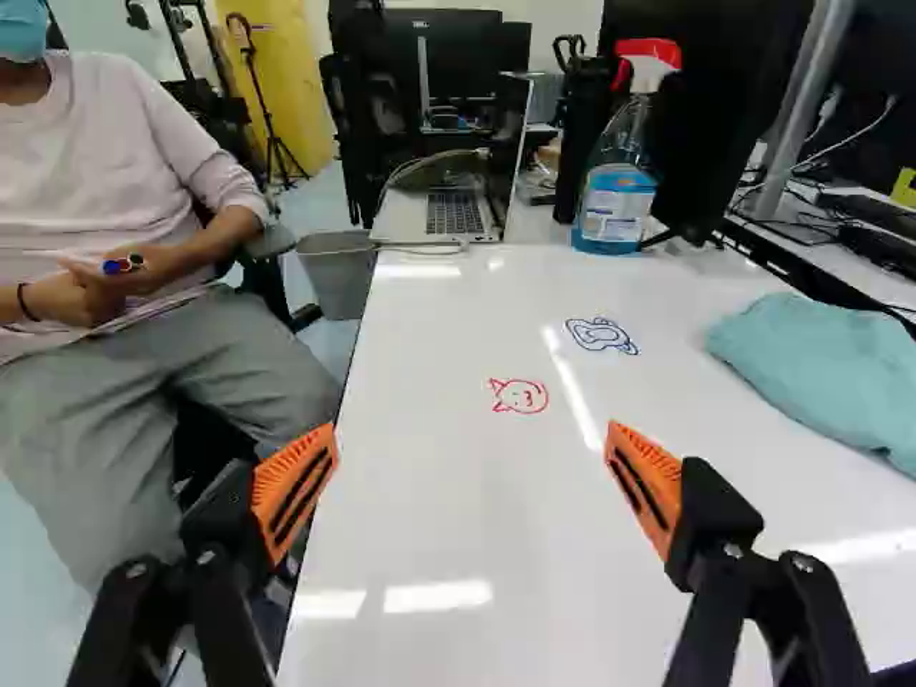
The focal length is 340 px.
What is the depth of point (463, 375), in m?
0.331
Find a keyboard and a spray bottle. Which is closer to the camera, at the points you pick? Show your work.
Keyboard: at (452, 213), depth ≈ 65.7 cm
Spray bottle: at (619, 193), depth ≈ 50.1 cm
Comparison: 50.1 < 65.7
Answer: spray bottle
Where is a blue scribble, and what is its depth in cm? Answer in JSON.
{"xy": [596, 335], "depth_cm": 38.7}
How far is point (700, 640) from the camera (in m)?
0.082
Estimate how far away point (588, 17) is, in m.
3.483
